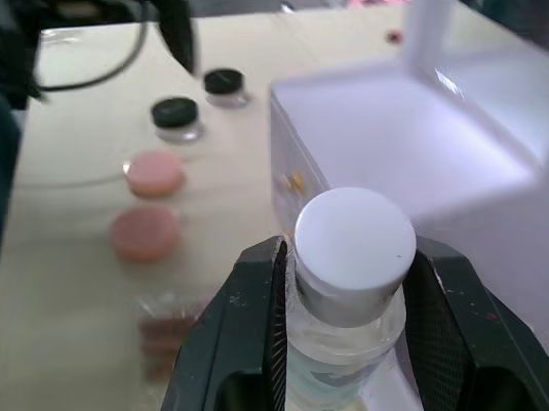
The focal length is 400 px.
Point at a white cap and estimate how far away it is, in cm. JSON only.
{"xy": [355, 239], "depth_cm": 7.7}
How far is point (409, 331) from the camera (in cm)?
8.8
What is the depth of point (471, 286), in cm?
7.0
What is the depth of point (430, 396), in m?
0.074
